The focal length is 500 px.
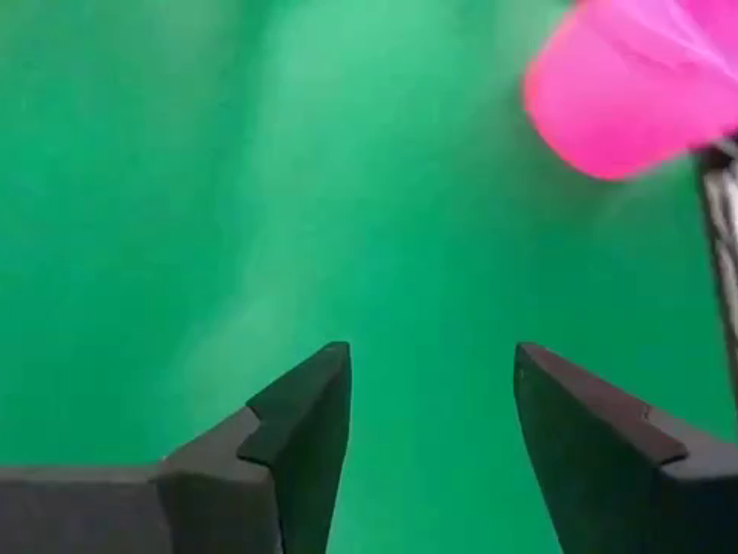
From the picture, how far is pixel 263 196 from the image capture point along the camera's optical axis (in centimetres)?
25.3

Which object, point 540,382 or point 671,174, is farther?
point 671,174

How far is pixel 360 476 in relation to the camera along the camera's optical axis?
22.7cm

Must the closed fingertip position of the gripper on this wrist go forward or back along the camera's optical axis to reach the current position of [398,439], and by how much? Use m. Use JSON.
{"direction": "forward", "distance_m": 0.130}

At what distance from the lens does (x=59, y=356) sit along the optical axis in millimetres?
198

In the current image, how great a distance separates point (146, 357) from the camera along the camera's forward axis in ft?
0.686

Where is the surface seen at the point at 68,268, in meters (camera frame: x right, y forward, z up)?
(-0.123, 0.209, 0.003)

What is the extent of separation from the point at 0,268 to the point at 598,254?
0.331m

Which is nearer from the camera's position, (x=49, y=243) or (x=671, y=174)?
(x=49, y=243)

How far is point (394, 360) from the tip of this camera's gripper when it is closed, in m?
0.144

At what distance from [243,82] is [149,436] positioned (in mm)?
182

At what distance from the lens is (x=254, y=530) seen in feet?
0.170

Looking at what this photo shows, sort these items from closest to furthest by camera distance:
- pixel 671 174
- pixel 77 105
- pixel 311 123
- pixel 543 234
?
pixel 77 105
pixel 311 123
pixel 543 234
pixel 671 174

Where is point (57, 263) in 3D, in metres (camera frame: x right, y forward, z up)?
(-0.127, 0.208, 0.005)

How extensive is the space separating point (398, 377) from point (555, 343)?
108 mm

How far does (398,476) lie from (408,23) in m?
0.282

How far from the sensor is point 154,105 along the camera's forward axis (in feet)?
0.807

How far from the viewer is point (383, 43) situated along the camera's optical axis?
31.8 centimetres

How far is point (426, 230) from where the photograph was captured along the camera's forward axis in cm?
28.5

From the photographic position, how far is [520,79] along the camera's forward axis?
0.360 meters

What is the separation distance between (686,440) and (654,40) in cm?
26.5

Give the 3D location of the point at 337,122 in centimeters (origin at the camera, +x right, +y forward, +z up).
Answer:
(-1.7, 28.5, 8.8)

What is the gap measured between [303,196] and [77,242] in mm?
104

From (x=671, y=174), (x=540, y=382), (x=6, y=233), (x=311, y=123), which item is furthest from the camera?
(x=671, y=174)

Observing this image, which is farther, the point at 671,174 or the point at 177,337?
the point at 671,174

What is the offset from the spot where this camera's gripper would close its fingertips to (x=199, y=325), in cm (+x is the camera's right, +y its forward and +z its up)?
(-9.0, 11.2, -0.1)

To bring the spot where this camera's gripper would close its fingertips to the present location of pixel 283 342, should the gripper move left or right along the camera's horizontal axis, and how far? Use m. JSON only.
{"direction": "left", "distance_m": 0.055}
